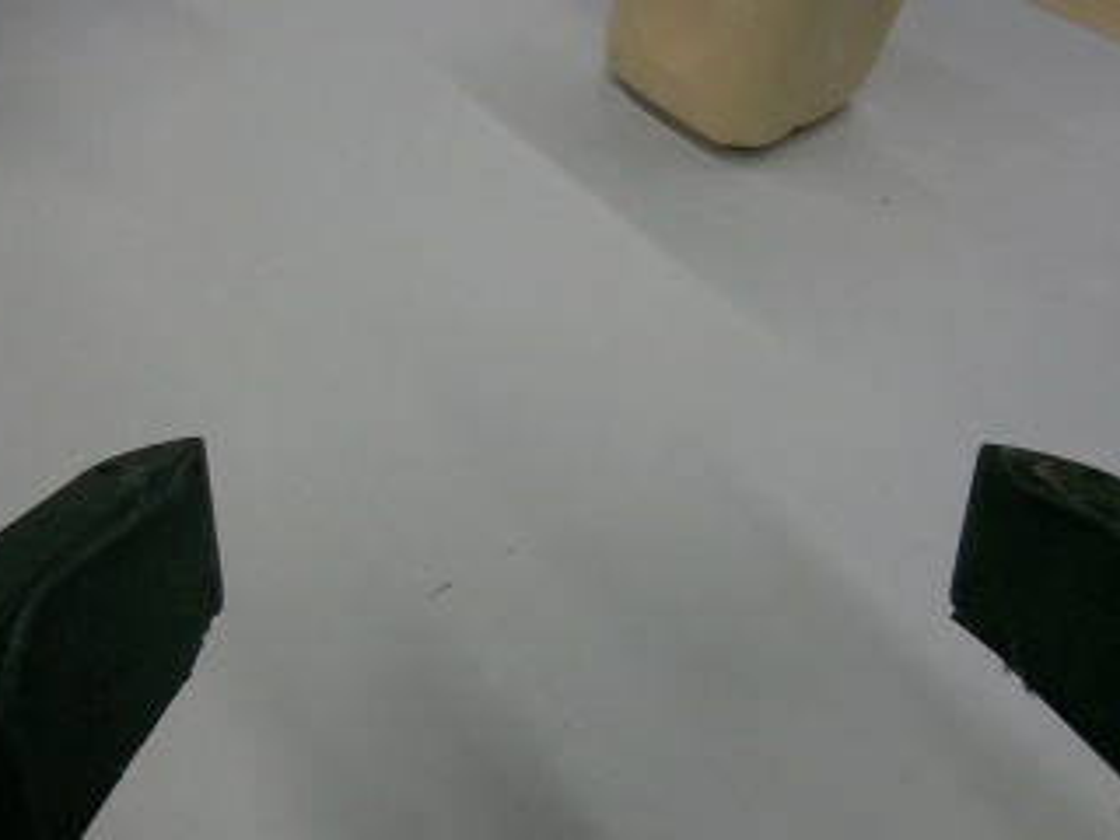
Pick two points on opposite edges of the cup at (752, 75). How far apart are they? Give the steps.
Physical span ≈ 9.1 cm
Endpoints: (614, 75), (866, 75)
Span in pixels = 866 - 614 = 252 px
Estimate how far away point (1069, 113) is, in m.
0.299
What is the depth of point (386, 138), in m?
0.275
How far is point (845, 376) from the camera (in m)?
0.220
